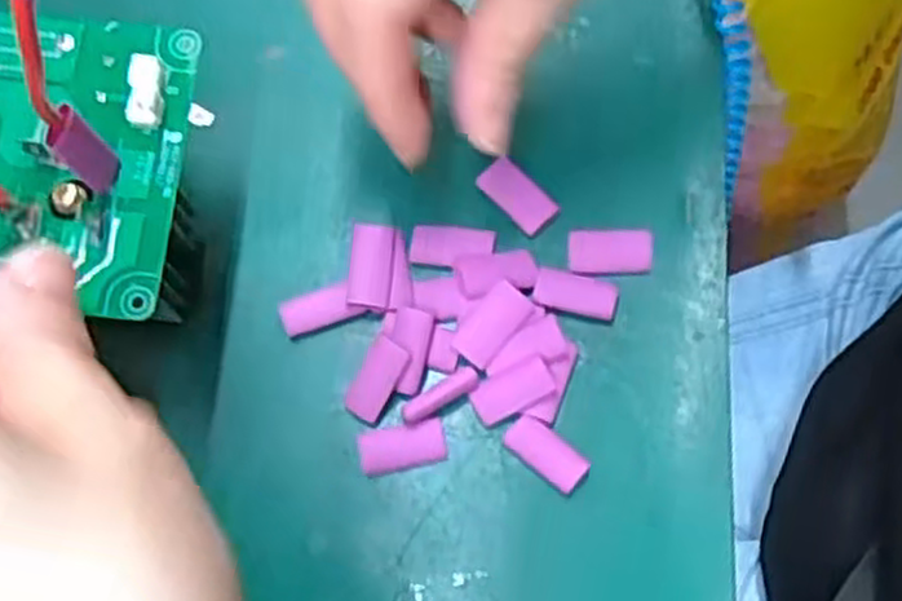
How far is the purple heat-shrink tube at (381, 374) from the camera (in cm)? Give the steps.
Edge pixels: (396, 343), (356, 419)
Actual size ≈ 2.5 cm
Size in the image = √((396 − 356)² + (419 − 343)²) = 86 px
Focal length ≈ 970 px
Depth = focal length × actual size / size in the image = 970 × 2.5 / 86 = 28.2 cm
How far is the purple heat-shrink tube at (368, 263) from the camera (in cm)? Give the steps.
Edge pixels: (377, 224), (368, 310)
Actual size ≈ 2.6 cm
Size in the image = √((377 − 368)² + (310 − 224)²) = 86 px
Depth = focal length × actual size / size in the image = 970 × 2.6 / 86 = 29.3 cm
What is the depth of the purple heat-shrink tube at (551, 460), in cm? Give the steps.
Edge pixels: (511, 424), (581, 484)
Actual size ≈ 2.7 cm
Size in the image = √((581 − 511)² + (484 − 424)²) = 92 px
Depth = focal length × actual size / size in the image = 970 × 2.7 / 92 = 28.5 cm
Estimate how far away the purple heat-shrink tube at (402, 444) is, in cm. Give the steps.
Edge pixels: (358, 457), (446, 440)
Actual size ≈ 2.6 cm
Size in the image = √((446 − 358)² + (457 − 440)²) = 90 px
Depth = focal length × actual size / size in the image = 970 × 2.6 / 90 = 28.0 cm
